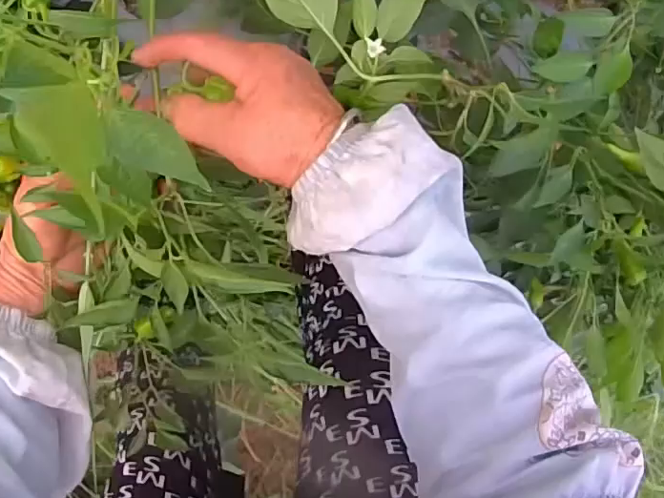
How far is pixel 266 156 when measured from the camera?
0.992ft

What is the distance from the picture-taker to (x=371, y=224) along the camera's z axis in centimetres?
29.3

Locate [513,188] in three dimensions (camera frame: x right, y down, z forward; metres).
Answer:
(0.142, -0.043, 0.439)

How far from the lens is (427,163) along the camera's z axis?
0.30 metres

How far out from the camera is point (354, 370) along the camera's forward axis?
0.46 metres

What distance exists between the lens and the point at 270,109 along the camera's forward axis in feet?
0.97

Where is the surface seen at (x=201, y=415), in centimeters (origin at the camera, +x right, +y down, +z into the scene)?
(-12.6, 17.2, 57.0)

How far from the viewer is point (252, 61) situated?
291 millimetres

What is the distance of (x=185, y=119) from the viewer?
0.30 metres

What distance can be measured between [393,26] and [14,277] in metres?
0.29

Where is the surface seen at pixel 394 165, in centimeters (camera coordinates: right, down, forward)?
(3.1, -4.0, 28.5)

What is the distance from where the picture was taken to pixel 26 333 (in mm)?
318

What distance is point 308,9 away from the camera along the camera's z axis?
0.33m
